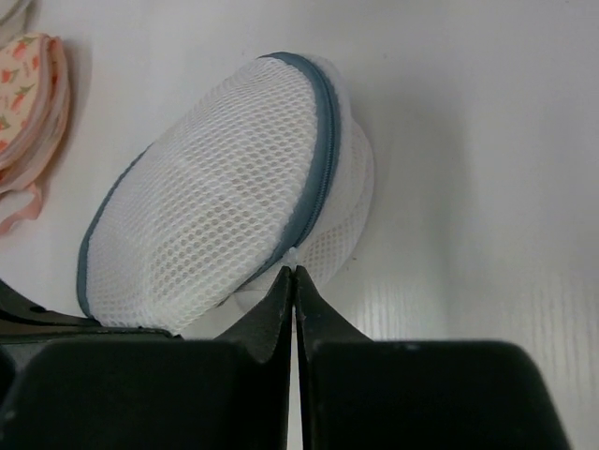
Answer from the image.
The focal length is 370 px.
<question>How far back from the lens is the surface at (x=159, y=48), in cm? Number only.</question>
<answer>38.8</answer>
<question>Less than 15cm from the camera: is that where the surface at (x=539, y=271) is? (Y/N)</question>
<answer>N.</answer>
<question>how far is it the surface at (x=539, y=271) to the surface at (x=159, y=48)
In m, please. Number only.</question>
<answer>0.401</answer>
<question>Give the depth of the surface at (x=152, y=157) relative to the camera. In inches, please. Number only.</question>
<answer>6.9</answer>
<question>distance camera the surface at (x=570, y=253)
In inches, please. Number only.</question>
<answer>7.8</answer>
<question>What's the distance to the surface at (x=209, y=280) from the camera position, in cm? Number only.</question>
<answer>14.4</answer>
